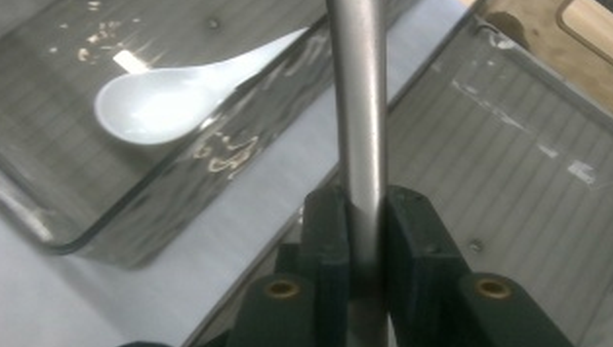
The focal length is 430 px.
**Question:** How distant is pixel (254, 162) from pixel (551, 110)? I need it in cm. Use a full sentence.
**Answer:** Measured in 3D, the distance from pixel (551, 110) to pixel (254, 162) is 18.4 cm.

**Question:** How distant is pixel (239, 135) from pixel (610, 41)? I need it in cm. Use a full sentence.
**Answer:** Measured in 3D, the distance from pixel (610, 41) to pixel (239, 135) is 20.8 cm.

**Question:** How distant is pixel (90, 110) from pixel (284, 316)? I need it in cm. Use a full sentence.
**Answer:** Measured in 3D, the distance from pixel (284, 316) to pixel (90, 110) is 21.1 cm.

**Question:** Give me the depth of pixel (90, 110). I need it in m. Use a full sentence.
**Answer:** Relative to the camera, pixel (90, 110) sits at a depth of 0.232 m.

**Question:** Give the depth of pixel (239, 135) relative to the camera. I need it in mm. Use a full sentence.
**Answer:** The camera is separated from pixel (239, 135) by 187 mm.

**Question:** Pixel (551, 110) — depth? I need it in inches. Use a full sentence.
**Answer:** The camera is separated from pixel (551, 110) by 10.1 in.

